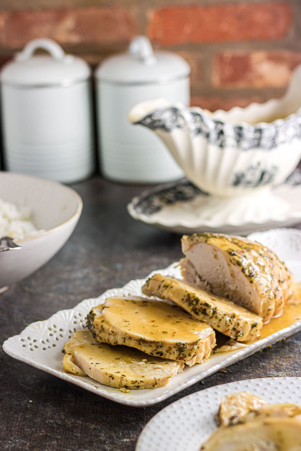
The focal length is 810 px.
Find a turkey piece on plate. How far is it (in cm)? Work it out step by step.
Pixel: (152, 329)
Edges: (89, 314), (214, 344)
Size in the image = √((214 - 89)² + (344 - 314)²) = 129 px
Real size ≈ 10.0 cm
Distance = focal length × real size / size in the image = 810 × 10.0 / 129 = 62.8 cm
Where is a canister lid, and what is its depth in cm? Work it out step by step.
Pixel: (142, 66)
Edges: (97, 67), (188, 64)
Size in the image = √((188 - 97)² + (67 - 64)²) = 91 px
Real size ≈ 10.9 cm
Distance = focal length × real size / size in the image = 810 × 10.9 / 91 = 97.0 cm
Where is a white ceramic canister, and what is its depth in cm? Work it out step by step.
Pixel: (122, 97)
Edges: (130, 181), (145, 37)
Size in the image = √((145 - 130)² + (181 - 37)²) = 145 px
Real size ≈ 17.6 cm
Distance = focal length × real size / size in the image = 810 × 17.6 / 145 = 98.3 cm
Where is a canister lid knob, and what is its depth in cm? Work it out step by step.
Pixel: (142, 50)
Edges: (133, 38), (154, 63)
Size in the image = √((154 - 133)² + (63 - 38)²) = 33 px
Real size ≈ 3.8 cm
Distance = focal length × real size / size in the image = 810 × 3.8 / 33 = 93.3 cm
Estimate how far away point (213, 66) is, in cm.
104.8
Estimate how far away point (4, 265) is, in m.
0.691
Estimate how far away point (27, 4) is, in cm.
101.9
